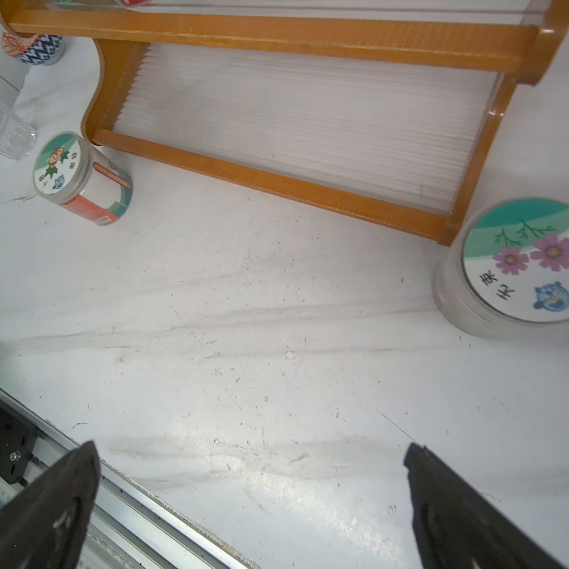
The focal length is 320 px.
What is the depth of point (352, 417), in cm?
29.5
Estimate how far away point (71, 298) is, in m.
0.450
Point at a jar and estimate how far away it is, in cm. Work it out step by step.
Position in the image: (77, 178)
Edges: (68, 209), (98, 151)
Apparent size = sqrt((98 - 68)^2 + (209 - 151)^2) = 65 px
Real size ≈ 7.8 cm
Distance from the camera = focal length * real size / apparent size = 320 * 7.8 / 65 = 38.4 cm
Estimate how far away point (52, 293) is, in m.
0.465
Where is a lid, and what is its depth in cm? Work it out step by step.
Position in the image: (535, 252)
Edges: (537, 198), (537, 322)
Apparent size = 322 - 198 = 124 px
Real size ≈ 7.5 cm
Distance from the camera = focal length * real size / apparent size = 320 * 7.5 / 124 = 19.4 cm
